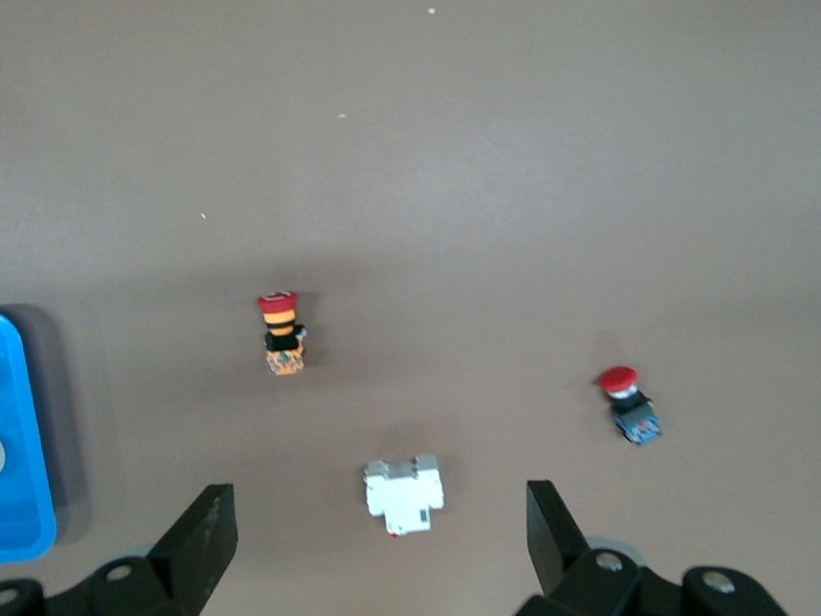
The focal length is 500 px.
the stacked red-topped switch distance from fingertips: 0.342m
camera-to-white breaker distance: 0.508m
the red button whole left/right of gripper: Right
